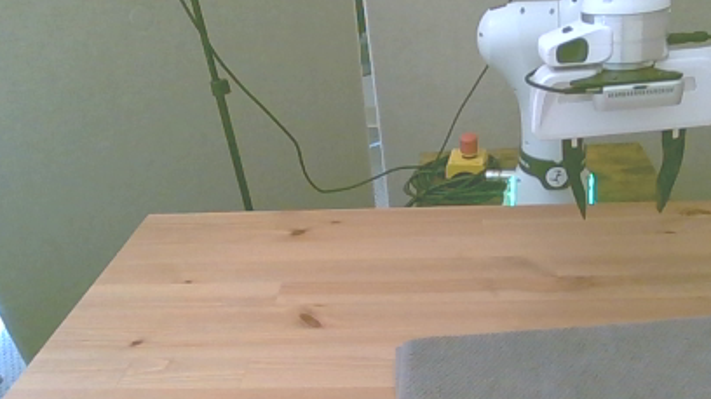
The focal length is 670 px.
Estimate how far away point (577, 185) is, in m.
0.749
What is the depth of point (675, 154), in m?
0.733
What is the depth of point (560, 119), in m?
0.707
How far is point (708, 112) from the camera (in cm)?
70.4
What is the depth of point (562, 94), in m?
0.698
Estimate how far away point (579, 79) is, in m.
0.680
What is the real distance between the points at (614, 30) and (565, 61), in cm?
5.3
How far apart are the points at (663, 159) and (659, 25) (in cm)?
15.0
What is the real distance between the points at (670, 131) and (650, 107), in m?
0.039
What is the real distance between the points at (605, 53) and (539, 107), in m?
0.084
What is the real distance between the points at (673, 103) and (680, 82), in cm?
2.2
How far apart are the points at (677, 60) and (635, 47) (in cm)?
6.0
